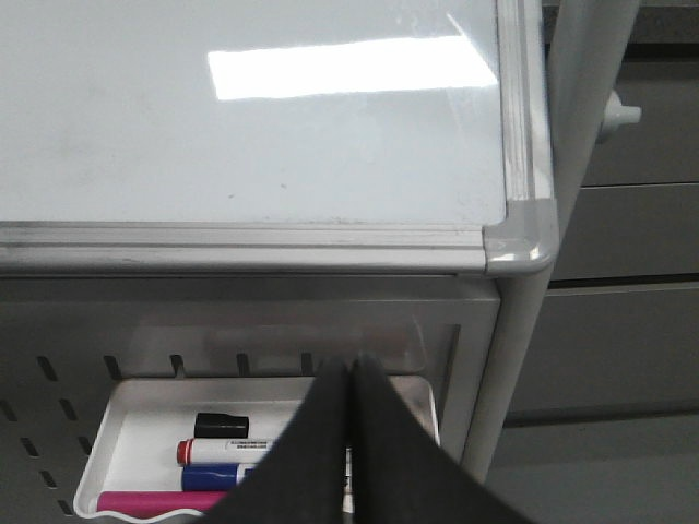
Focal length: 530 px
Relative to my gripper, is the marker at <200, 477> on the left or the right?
From what I can see, left.
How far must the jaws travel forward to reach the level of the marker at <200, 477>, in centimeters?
Estimated 15 centimeters.
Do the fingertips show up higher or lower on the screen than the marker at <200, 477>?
In the frame, the fingertips appear higher than the marker at <200, 477>.
